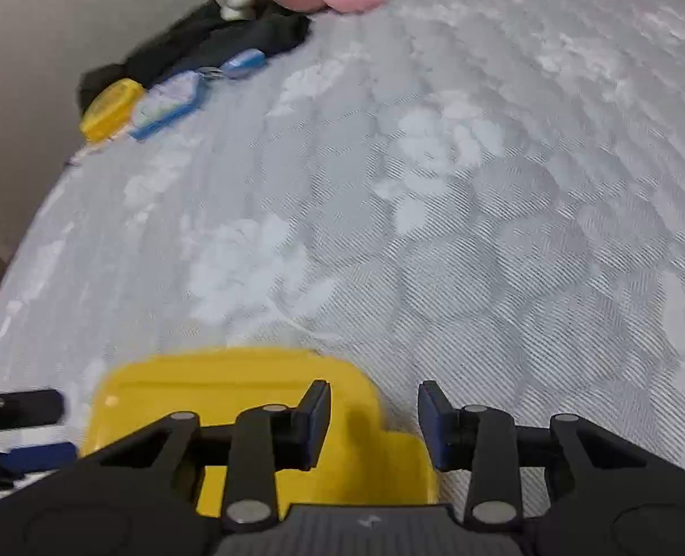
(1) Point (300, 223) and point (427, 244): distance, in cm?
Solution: Best guess: 12.0 centimeters.
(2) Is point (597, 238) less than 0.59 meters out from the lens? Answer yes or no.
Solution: yes
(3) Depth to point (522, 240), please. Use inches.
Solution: Point (522, 240) sits about 11.0 inches away.
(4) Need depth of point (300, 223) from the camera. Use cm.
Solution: Its depth is about 36.7 centimeters.
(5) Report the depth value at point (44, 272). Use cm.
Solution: 50.9 centimeters, roughly.
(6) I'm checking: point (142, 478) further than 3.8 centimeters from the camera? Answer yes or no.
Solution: yes
